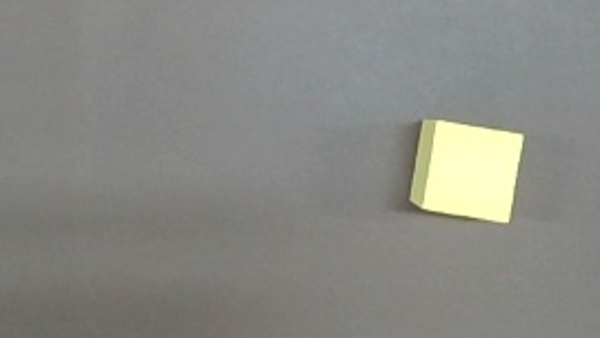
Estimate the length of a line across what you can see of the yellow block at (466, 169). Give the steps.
True size ≈ 5.9 cm
Opposite edges: (459, 213), (473, 128)
Apparent size = sqrt((473 - 459)^2 + (213 - 128)^2) = 86 px
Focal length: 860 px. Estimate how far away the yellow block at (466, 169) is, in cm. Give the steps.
Distance = focal length * true size / apparent size = 860 * 5.9 / 86 = 59.0 cm
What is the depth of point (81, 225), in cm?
65.6
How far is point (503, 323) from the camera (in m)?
0.645
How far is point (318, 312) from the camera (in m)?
0.650
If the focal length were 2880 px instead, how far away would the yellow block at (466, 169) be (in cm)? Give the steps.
Distance = focal length * true size / apparent size = 2880 * 5.9 / 86 = 197.6 cm
